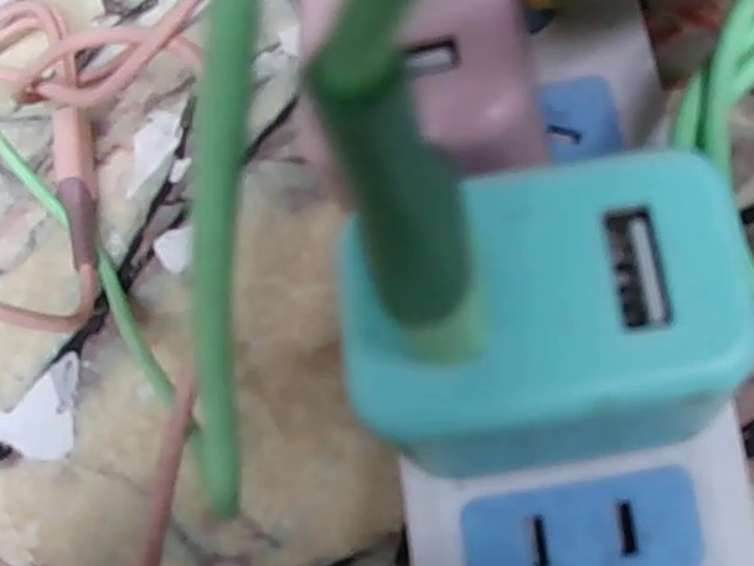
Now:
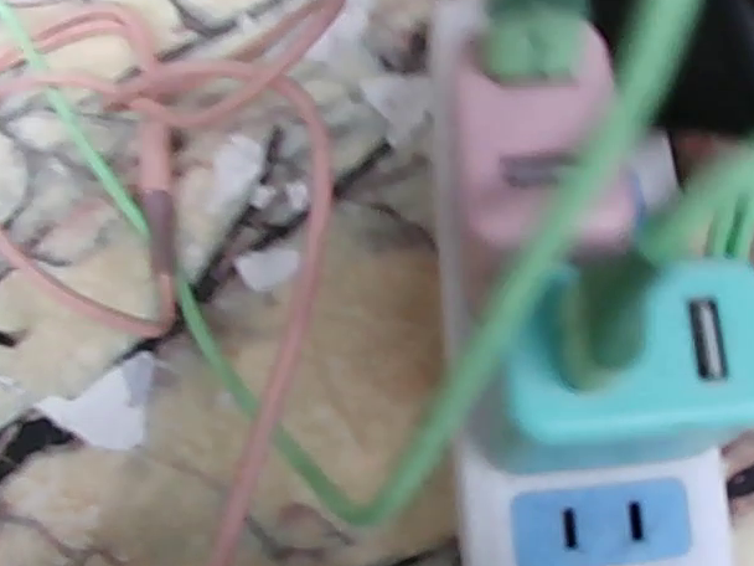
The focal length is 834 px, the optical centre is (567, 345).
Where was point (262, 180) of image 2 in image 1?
[178, 153]
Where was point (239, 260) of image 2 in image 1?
[157, 241]
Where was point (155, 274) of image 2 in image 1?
[77, 269]
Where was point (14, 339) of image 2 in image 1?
out of view
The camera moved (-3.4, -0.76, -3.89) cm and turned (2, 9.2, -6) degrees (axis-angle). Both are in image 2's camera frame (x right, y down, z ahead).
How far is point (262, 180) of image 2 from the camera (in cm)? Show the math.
In image 1: (178, 153)
Lens distortion: too large to triangulate
Depth ≈ 19.5 cm
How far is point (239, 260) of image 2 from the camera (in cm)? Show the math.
In image 1: (157, 241)
Lens distortion: too large to triangulate
Depth ≈ 18.9 cm
